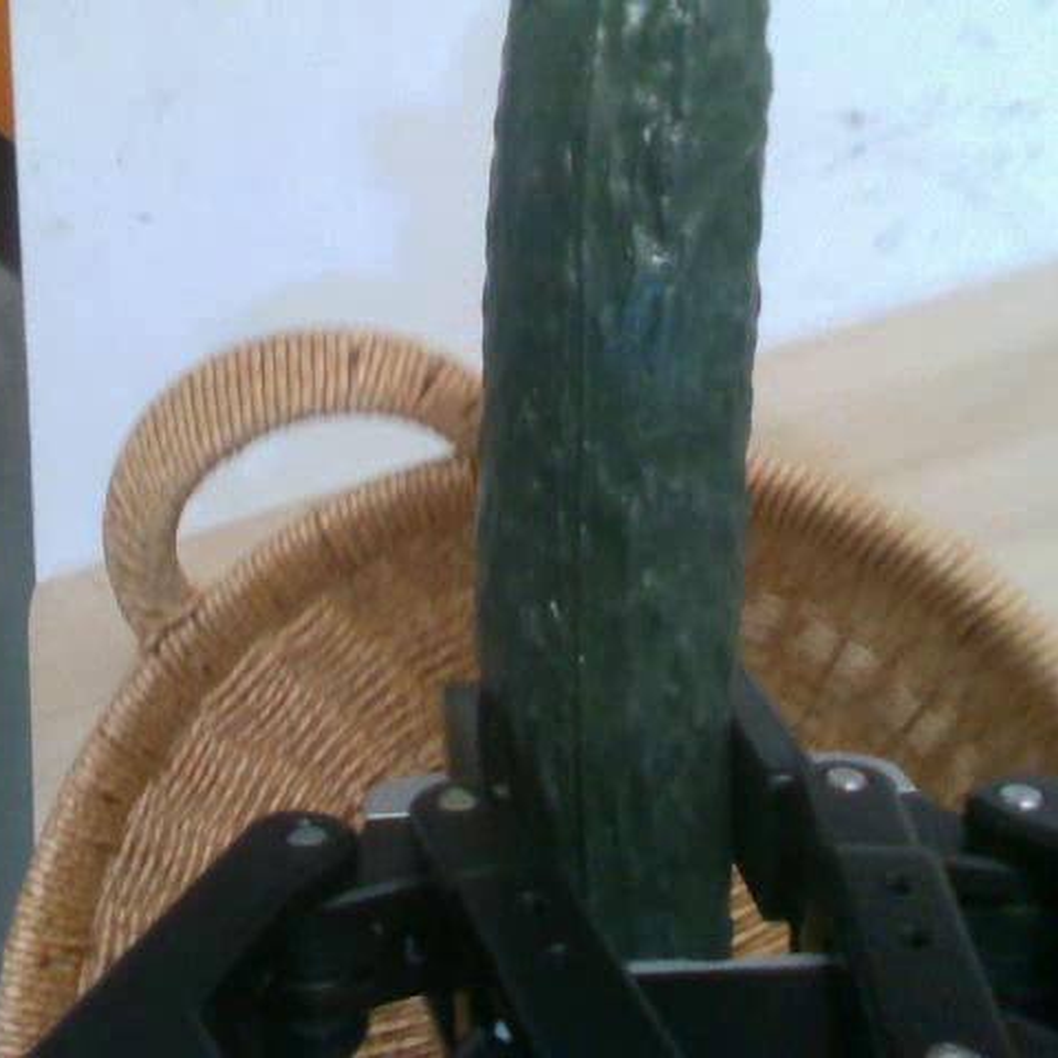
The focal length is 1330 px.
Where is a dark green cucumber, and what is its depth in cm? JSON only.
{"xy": [622, 441], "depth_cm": 14.8}
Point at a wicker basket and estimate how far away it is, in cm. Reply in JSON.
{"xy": [250, 728], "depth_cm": 35.4}
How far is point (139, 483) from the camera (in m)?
0.306
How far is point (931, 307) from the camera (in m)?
0.363
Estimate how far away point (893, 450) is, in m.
0.355
